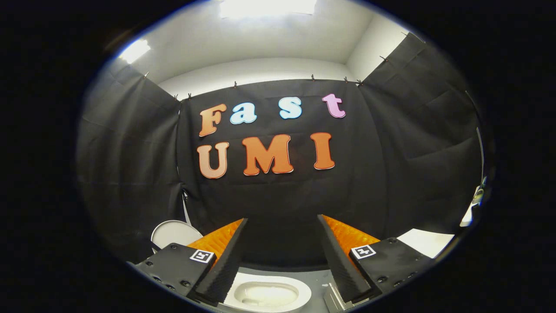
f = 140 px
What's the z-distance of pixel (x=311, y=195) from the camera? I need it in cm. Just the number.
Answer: 98.7
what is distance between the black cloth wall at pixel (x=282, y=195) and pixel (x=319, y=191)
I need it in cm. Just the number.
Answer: 27.0
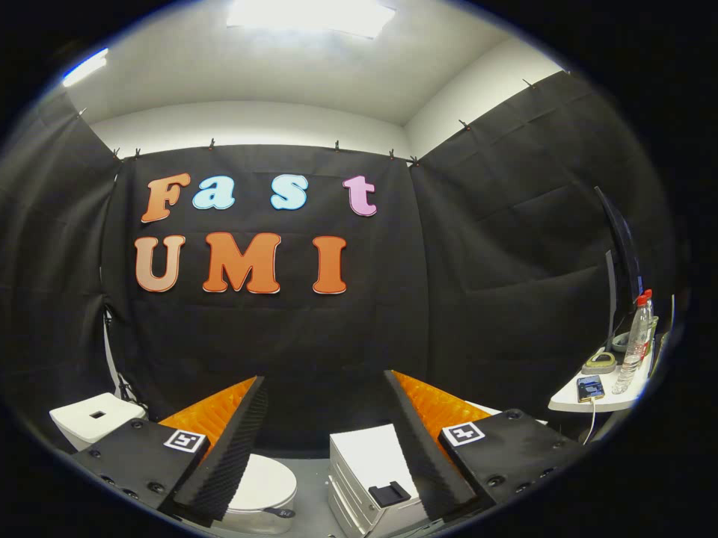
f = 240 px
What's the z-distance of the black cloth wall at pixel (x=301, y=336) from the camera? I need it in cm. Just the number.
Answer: 107.2
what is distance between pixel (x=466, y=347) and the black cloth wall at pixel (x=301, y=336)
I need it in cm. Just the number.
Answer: 80.1
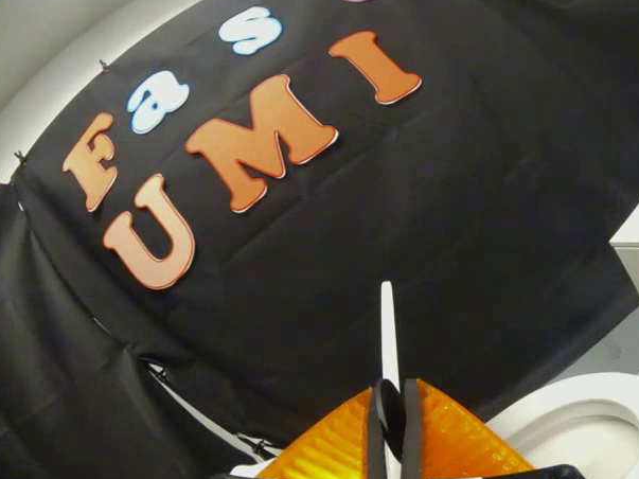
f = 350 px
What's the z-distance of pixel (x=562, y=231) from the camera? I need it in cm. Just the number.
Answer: 89.1
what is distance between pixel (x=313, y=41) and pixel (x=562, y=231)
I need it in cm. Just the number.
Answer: 104.6
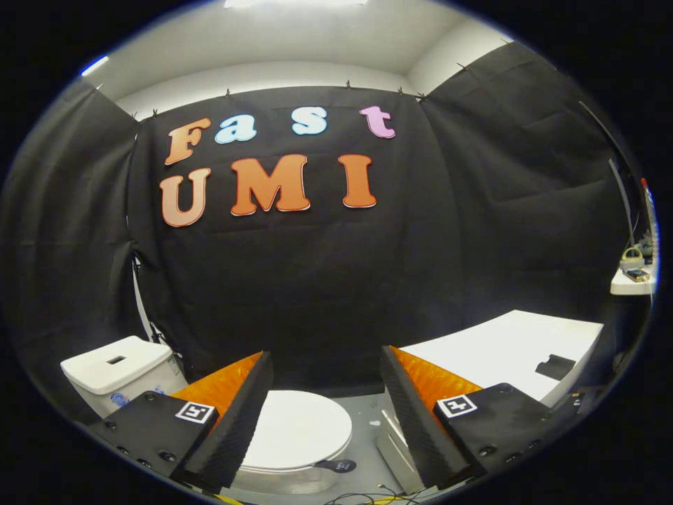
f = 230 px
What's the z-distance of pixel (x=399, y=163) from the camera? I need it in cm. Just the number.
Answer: 110.0
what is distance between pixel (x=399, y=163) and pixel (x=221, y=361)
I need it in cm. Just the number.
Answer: 156.5
